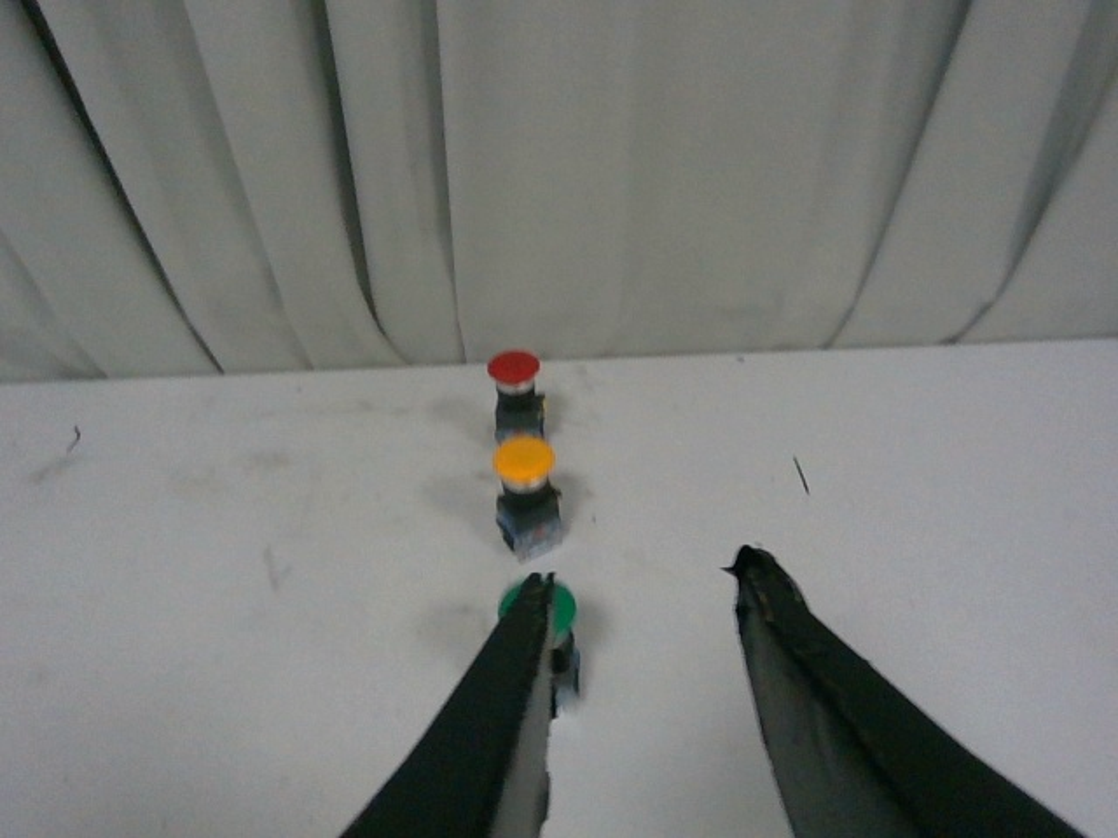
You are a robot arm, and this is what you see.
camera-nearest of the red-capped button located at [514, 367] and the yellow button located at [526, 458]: the yellow button
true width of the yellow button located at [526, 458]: 1.4 inches
